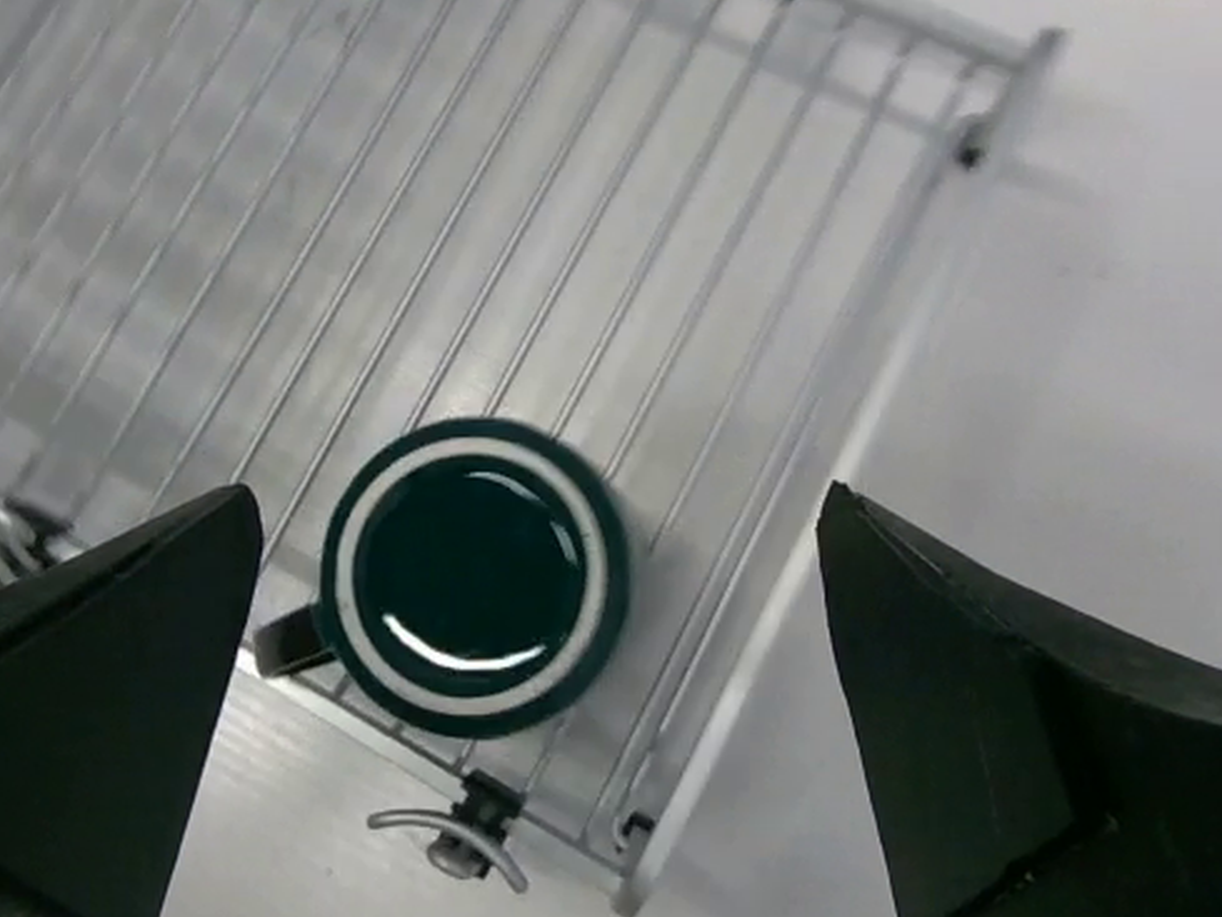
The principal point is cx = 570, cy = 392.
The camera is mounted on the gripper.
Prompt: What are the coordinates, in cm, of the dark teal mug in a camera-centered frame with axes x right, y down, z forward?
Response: (-2.5, 5.3, 24.9)

